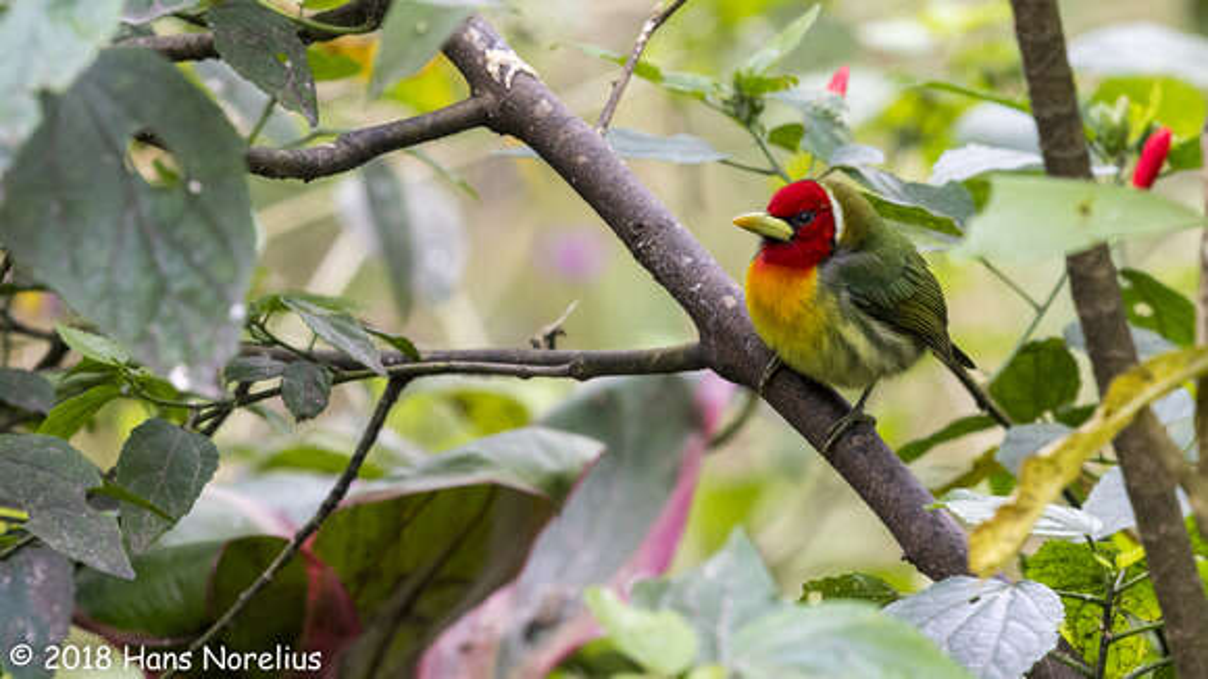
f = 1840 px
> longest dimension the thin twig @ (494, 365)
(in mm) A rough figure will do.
196 millimeters
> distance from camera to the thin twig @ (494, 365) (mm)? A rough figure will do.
692 millimeters
